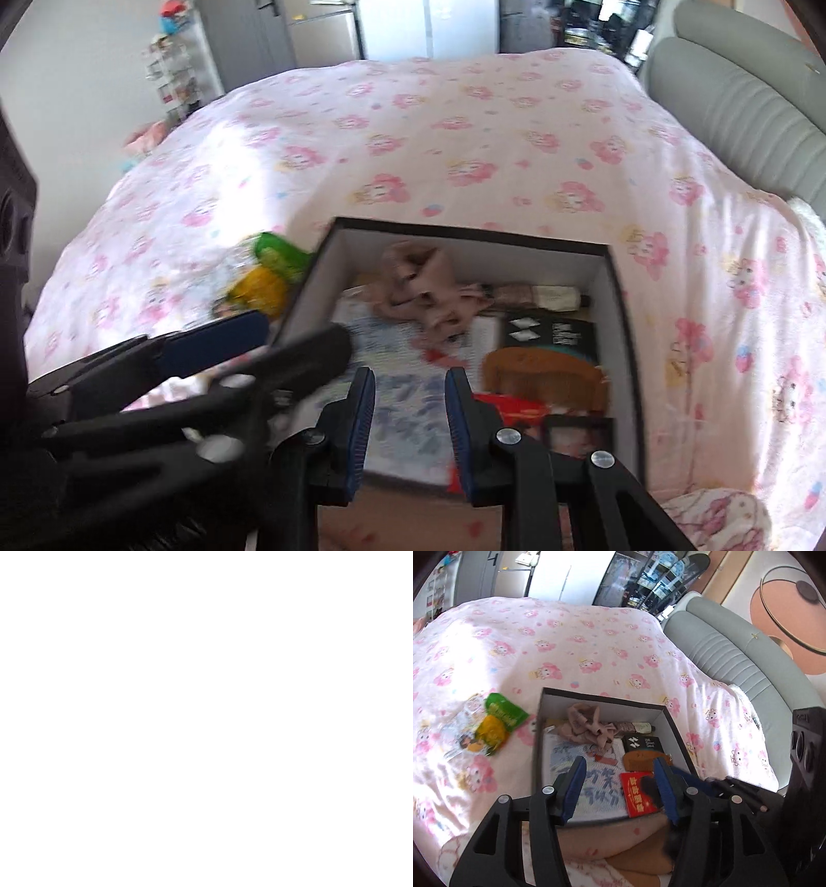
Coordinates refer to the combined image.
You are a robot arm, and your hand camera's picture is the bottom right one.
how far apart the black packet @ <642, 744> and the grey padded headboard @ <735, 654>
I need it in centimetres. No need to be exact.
My estimate is 84 centimetres.
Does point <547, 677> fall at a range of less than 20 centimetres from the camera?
nope
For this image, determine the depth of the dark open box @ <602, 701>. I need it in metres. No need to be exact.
Its depth is about 0.33 metres.
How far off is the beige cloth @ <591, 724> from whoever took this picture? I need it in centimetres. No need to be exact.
About 29 centimetres.
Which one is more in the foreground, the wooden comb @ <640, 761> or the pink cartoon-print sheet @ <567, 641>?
The wooden comb, it seems.
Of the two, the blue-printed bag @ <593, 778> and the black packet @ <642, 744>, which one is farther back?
The more distant is the black packet.
